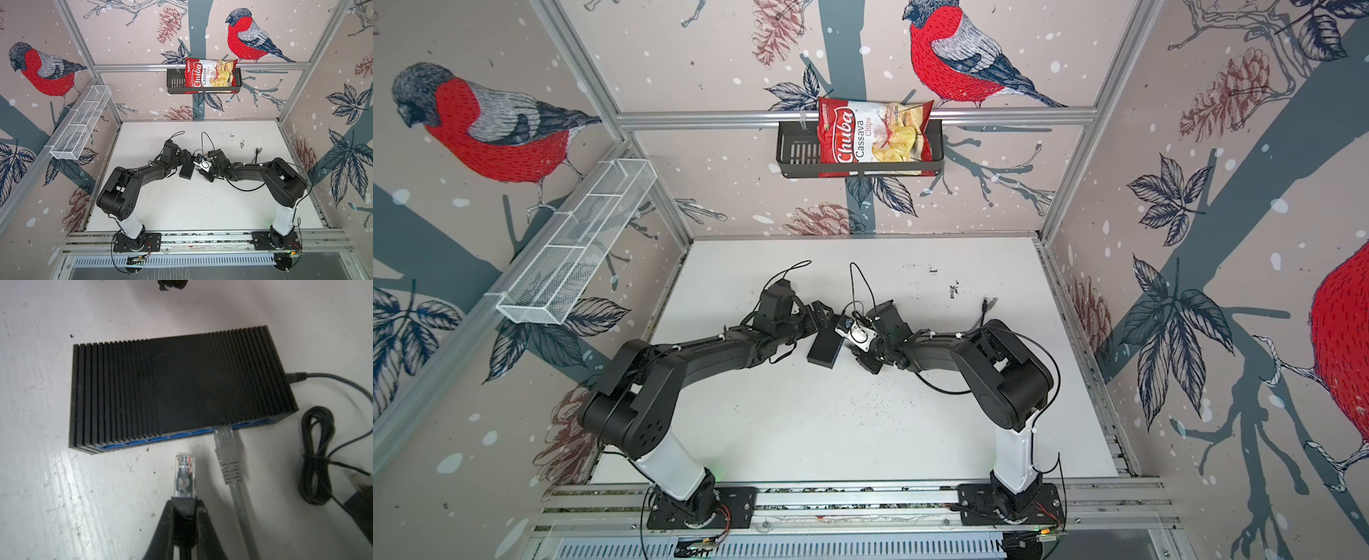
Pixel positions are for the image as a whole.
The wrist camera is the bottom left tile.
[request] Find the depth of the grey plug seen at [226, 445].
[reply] About 10.3 centimeters from the camera.
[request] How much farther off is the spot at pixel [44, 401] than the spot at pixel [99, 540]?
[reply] Depth difference is 2.1 centimeters.
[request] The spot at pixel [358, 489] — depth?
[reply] Roughly 11.3 centimeters from the viewpoint.
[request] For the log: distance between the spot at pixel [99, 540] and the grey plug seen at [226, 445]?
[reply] About 9.7 centimeters apart.
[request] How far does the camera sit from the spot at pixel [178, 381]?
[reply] Somewhere near 10.3 centimeters.
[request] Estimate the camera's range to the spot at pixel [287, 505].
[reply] Depth: 11.0 centimeters.
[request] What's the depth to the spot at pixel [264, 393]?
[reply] Somewhere near 10.4 centimeters.
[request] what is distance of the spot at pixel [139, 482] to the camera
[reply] About 10.8 centimeters from the camera.
